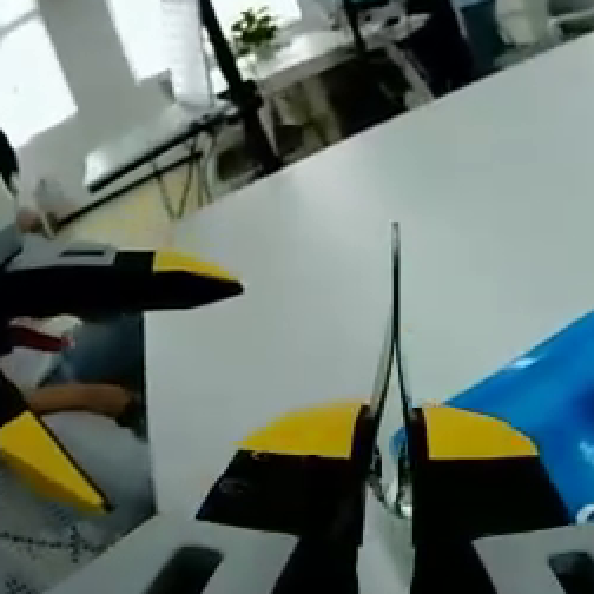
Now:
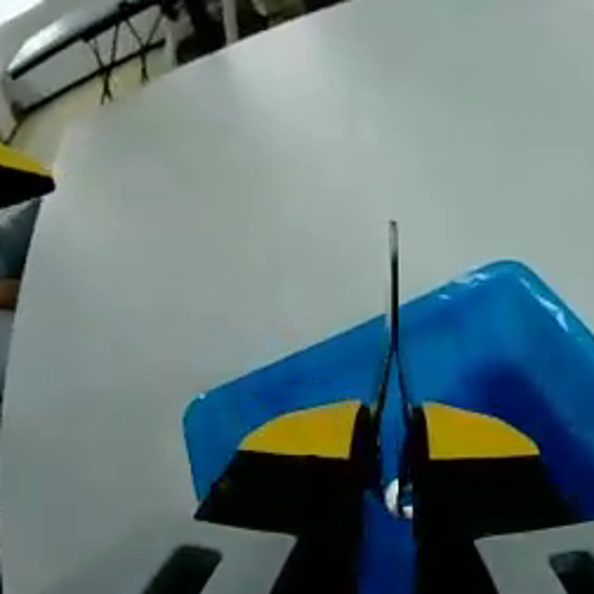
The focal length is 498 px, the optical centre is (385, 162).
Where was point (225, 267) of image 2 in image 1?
[351, 353]
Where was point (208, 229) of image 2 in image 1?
[326, 324]
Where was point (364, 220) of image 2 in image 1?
[464, 305]
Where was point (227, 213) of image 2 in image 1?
[340, 310]
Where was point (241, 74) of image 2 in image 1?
[315, 189]
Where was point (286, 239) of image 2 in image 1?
[401, 326]
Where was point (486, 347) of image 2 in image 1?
[585, 378]
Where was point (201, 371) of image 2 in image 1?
hidden
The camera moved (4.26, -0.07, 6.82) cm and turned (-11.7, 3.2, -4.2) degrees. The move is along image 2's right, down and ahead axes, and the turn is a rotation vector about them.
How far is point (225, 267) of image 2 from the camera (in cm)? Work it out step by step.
Match in image 1: (351, 353)
Lens distortion: too large to triangulate
Estimated depth ≈ 26.9 cm
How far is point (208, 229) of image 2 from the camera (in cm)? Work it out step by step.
Match in image 1: (326, 324)
Lens distortion: too large to triangulate
Estimated depth ≈ 30.4 cm
